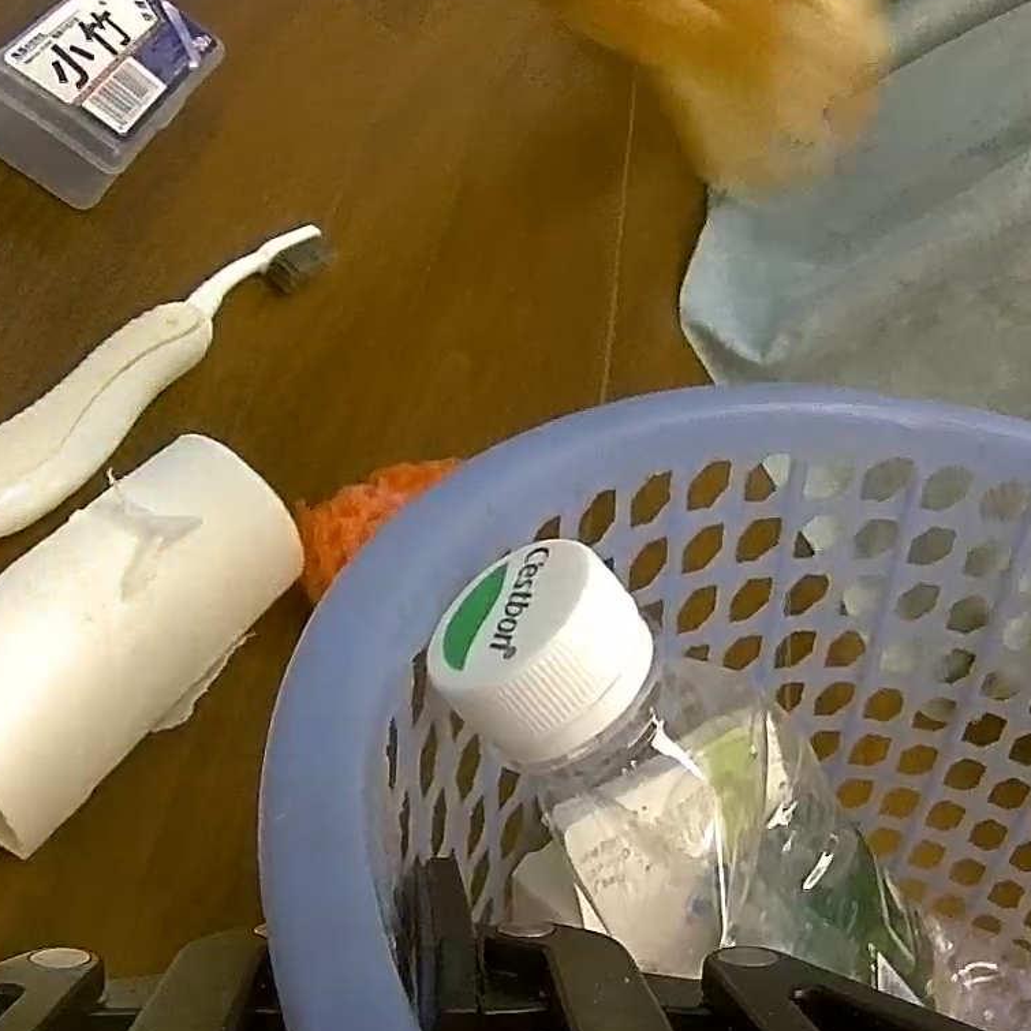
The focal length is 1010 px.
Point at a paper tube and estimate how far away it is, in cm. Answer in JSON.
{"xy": [97, 639], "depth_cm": 19.4}
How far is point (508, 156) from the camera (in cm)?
39.3
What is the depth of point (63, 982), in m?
0.08
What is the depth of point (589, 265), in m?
0.40
